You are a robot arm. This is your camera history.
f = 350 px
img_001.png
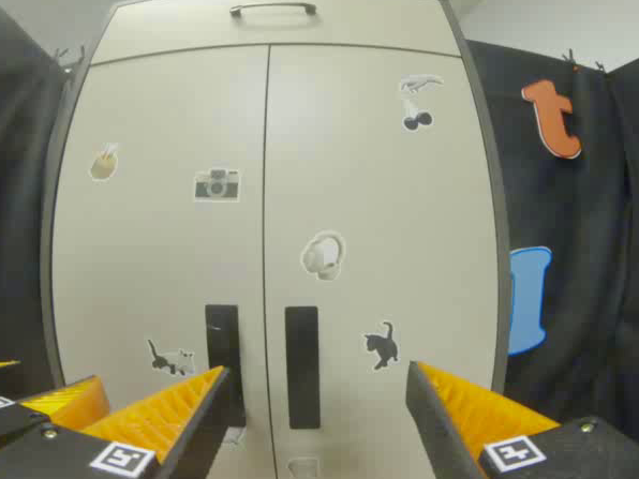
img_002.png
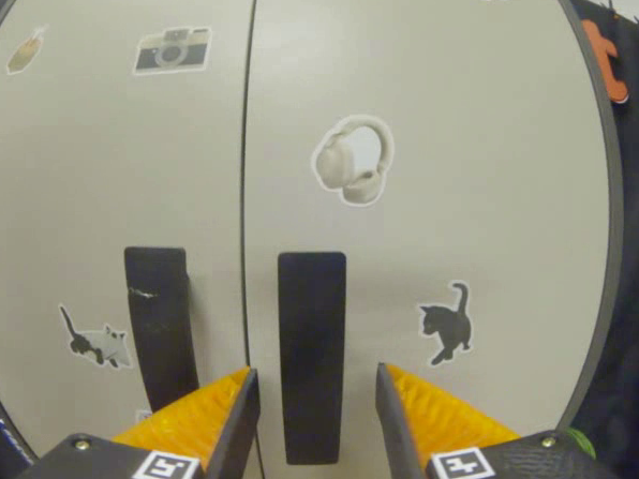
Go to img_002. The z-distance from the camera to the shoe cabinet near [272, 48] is 15.5 centimetres.
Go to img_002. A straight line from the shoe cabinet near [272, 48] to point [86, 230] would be 14.9 centimetres long.
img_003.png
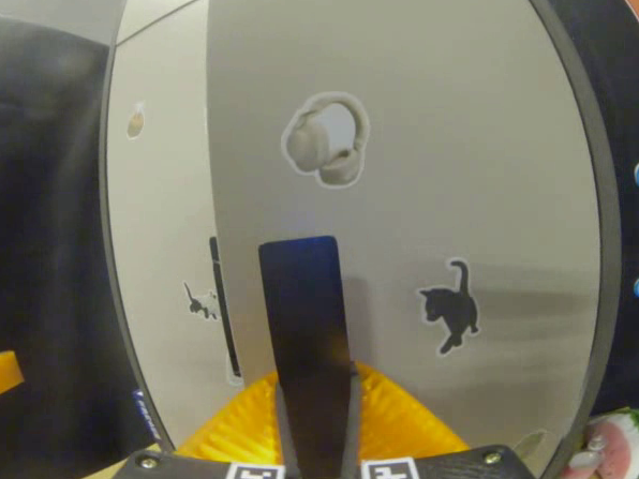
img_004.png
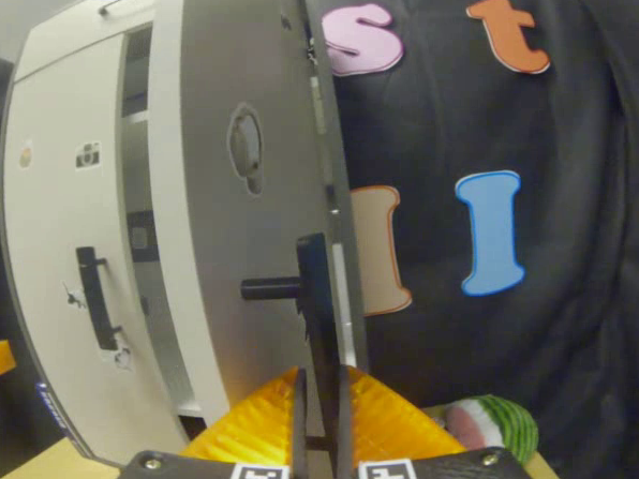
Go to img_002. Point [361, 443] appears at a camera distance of 17.7 centimetres.
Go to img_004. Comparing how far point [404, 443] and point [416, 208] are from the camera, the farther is point [416, 208].
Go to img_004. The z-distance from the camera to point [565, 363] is 55.6 centimetres.
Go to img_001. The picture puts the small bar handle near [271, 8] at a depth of 34.4 centimetres.
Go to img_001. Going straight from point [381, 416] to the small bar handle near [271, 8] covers 54.6 centimetres.
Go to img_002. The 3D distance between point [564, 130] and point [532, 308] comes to 12.8 centimetres.
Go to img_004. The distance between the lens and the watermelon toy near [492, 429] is 42.7 centimetres.
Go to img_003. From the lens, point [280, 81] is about 15.2 centimetres away.
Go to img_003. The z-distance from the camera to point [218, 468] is 6.7 centimetres.
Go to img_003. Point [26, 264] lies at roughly 39.1 centimetres from the camera.
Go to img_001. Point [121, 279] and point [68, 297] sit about 7.7 centimetres from each other.
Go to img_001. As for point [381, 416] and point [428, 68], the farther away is point [428, 68].
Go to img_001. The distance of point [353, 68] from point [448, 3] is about 23.8 centimetres.
